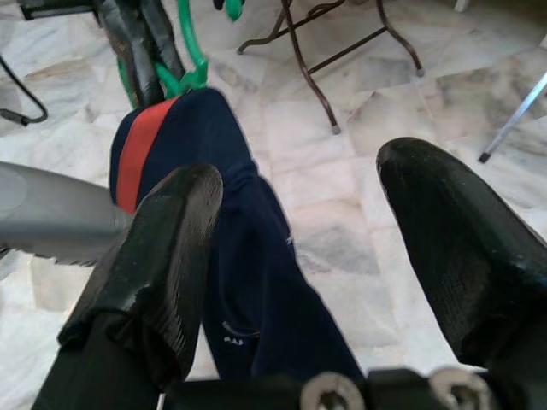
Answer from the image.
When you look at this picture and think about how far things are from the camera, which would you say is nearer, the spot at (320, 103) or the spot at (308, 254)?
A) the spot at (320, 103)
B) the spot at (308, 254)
B) the spot at (308, 254)
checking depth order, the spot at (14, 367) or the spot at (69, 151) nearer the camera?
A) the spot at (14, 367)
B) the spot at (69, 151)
A) the spot at (14, 367)
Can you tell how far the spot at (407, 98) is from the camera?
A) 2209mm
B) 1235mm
B) 1235mm
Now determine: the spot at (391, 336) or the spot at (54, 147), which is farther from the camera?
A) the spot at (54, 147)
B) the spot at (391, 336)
A) the spot at (54, 147)
